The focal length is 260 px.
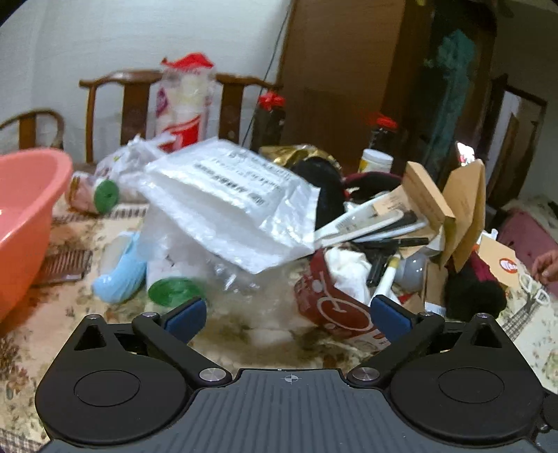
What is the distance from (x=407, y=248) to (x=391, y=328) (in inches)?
7.24

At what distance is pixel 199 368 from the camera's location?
6.2 cm

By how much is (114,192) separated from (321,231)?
0.298 m

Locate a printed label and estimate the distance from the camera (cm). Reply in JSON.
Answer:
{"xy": [230, 195], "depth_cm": 18.3}

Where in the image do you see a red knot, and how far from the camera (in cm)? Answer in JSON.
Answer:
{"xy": [196, 60], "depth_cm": 37.0}

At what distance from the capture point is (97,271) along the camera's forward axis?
21.6cm

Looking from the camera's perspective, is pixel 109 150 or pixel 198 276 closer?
pixel 198 276

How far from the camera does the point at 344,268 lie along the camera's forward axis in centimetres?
24.7

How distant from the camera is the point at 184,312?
4.33 inches

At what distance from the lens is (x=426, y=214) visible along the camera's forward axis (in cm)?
26.4

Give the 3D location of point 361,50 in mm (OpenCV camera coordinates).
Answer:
(265, -691, 766)

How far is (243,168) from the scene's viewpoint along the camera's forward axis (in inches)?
9.44

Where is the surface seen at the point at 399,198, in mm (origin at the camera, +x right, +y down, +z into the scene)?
(132, -45, 295)

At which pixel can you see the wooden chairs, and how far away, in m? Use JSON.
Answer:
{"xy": [135, 107], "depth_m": 0.749}

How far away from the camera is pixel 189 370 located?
61 mm

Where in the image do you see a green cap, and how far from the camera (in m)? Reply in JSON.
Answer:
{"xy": [174, 291], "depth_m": 0.197}

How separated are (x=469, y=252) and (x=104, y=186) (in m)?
0.462

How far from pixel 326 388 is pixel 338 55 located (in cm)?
115.5

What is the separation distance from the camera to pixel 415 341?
7.3 cm

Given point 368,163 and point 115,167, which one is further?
point 368,163

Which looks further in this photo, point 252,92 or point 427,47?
point 252,92

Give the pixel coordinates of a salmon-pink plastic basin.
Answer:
(28,209)
